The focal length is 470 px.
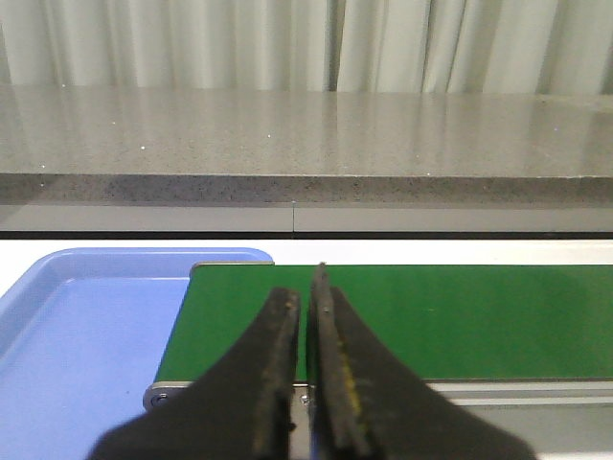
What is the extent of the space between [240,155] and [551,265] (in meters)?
0.420

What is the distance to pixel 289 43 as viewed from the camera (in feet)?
3.777

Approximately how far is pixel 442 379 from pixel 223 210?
1.276 feet

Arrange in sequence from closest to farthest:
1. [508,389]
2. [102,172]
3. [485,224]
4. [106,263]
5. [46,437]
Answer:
[508,389] → [46,437] → [106,263] → [102,172] → [485,224]

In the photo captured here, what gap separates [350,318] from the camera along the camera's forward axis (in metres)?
0.097

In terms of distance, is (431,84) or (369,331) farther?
(431,84)

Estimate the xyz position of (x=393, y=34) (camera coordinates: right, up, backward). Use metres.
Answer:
(0.208, 0.420, -1.142)

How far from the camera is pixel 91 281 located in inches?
21.30

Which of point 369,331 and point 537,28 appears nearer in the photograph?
point 369,331

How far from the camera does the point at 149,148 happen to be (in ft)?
2.310

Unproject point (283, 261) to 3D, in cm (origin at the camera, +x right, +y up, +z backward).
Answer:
(-3.1, -6.6, -59.4)

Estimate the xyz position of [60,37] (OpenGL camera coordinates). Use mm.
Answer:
(-581, 403, -1117)

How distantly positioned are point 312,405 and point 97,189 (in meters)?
0.573

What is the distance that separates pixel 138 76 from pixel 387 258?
0.855 meters

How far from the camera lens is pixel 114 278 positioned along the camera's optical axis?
546 mm

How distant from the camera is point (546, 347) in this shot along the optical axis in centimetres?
35.3

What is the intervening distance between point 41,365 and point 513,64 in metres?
1.184

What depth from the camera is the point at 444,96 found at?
1.151m

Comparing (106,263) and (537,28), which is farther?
(537,28)

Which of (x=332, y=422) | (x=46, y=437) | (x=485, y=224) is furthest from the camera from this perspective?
(x=485, y=224)

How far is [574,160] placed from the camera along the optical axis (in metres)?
0.675

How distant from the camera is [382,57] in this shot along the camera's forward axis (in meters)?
1.163

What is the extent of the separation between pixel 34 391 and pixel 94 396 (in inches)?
2.05
